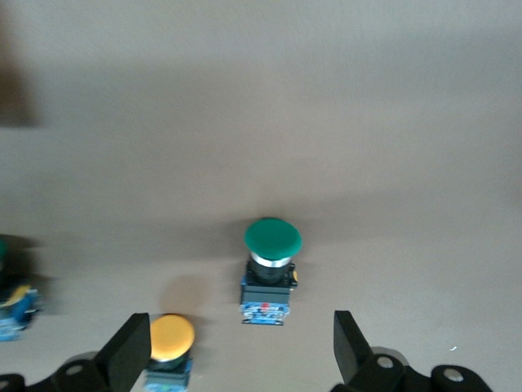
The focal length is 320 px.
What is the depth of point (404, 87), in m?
0.186
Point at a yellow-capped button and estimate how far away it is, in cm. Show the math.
Position in the image: (173, 334)
Opposite edges: (172, 314), (172, 359)
Size in the image = 359 - 314 = 45 px
Real size: about 3.4 cm
Depth = focal length * real size / size in the image = 320 * 3.4 / 45 = 24.2 cm
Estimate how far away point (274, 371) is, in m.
0.310
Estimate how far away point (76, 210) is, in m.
0.216
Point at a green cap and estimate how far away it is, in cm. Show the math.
Position in the image: (272, 238)
Opposite edges: (244, 238), (301, 238)
Size in the image = 301 - 244 = 57 px
Real size: about 3.8 cm
Depth = focal length * real size / size in the image = 320 * 3.8 / 57 = 21.3 cm
